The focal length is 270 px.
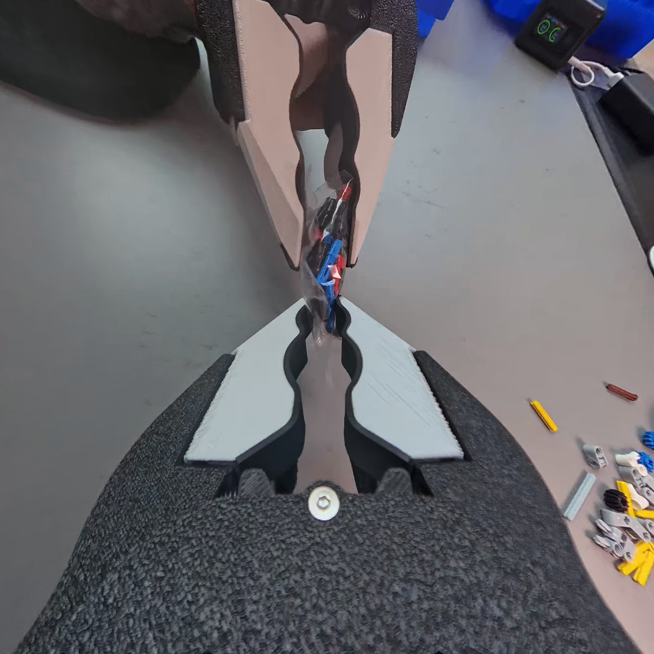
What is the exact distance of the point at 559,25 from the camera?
340mm

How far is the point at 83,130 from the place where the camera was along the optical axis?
7.50 inches

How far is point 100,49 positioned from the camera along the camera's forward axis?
0.628 feet

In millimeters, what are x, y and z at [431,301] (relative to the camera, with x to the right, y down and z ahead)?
(81, -19, 212)

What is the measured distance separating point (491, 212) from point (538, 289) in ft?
0.273

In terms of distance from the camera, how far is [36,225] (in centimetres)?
16.5

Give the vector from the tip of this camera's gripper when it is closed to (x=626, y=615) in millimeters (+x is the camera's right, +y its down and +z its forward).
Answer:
(186, 193, 18)

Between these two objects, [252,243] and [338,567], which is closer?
[338,567]

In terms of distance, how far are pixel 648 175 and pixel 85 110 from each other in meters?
0.596

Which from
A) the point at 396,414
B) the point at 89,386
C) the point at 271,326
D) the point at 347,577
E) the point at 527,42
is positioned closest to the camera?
the point at 347,577

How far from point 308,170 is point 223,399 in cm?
21.1

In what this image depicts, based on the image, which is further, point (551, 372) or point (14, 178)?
point (551, 372)

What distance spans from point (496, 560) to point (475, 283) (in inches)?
8.63

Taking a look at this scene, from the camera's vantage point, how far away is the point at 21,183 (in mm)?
170

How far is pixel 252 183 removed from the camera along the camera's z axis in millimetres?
209

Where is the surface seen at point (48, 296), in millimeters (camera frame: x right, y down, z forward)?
(-157, -17, 155)

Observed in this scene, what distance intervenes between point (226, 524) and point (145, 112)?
0.278 meters

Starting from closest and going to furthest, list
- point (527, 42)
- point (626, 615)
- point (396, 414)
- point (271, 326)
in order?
point (396, 414), point (271, 326), point (626, 615), point (527, 42)

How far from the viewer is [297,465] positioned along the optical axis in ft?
0.513

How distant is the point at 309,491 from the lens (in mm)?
57

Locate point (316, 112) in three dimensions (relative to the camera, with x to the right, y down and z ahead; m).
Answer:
(-0.007, -0.132, 0.170)

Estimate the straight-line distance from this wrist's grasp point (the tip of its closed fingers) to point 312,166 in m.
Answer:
0.142

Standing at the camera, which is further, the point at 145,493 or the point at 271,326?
the point at 271,326

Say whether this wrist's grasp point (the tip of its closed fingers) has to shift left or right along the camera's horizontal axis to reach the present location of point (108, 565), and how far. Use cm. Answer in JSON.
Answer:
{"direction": "left", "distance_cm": 3.7}

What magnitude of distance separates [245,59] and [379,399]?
0.136 m

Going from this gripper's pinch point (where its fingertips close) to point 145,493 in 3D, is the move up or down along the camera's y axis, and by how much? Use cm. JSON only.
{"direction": "down", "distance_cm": 4.9}

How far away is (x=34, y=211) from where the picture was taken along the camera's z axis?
0.167 meters
